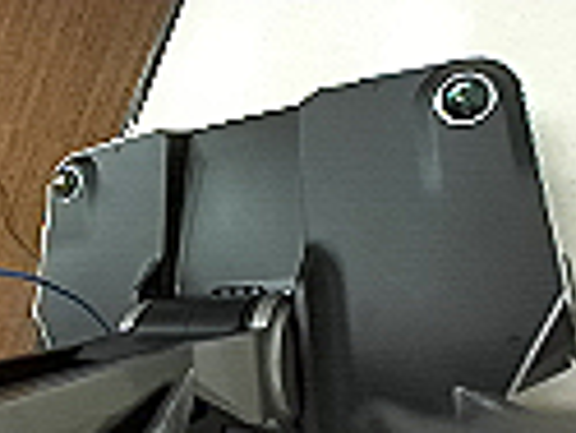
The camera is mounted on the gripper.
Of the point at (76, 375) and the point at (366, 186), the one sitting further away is the point at (366, 186).
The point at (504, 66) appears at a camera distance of 427 millimetres.
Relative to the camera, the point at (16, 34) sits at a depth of 1090 millimetres.
